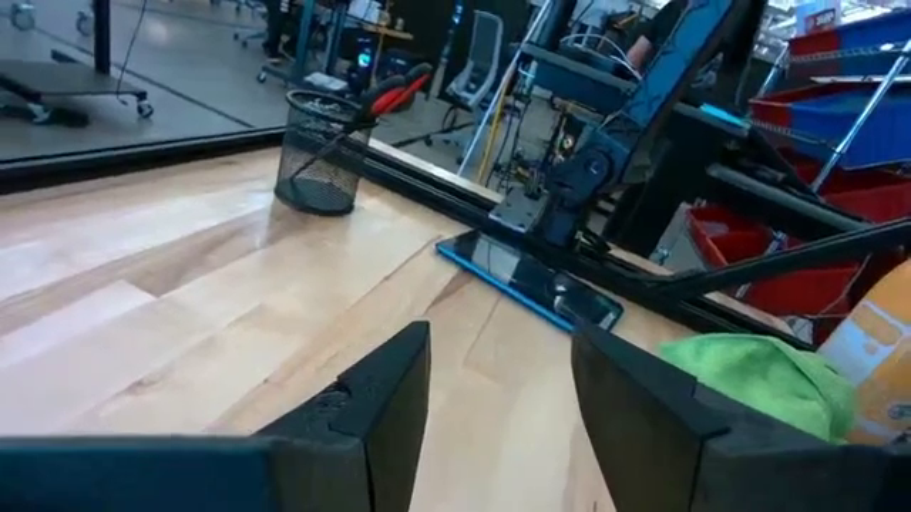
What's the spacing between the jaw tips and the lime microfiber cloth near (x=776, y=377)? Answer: Approximately 35.2 cm
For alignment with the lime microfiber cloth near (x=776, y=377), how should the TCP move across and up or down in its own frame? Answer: Right by 23.8 cm, down by 15.3 cm
